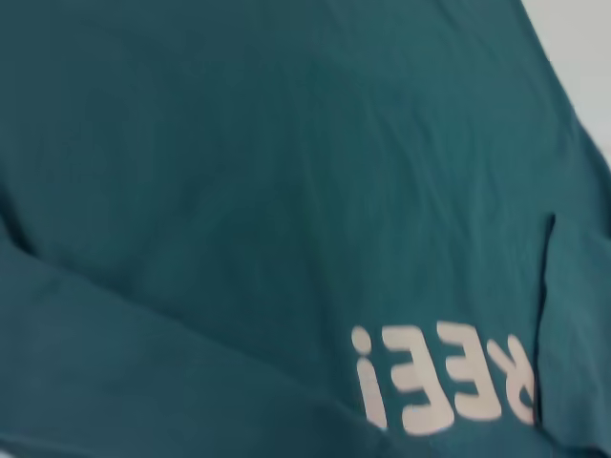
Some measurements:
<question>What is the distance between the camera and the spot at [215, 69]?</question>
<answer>approximately 13.2 inches</answer>
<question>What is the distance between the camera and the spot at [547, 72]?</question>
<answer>approximately 23.3 inches</answer>
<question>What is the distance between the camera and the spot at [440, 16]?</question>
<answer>approximately 20.7 inches</answer>
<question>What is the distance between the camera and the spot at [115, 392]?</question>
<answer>approximately 8.2 inches</answer>
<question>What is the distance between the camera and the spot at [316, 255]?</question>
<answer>approximately 12.0 inches</answer>
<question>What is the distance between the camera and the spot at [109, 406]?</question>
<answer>approximately 8.1 inches</answer>
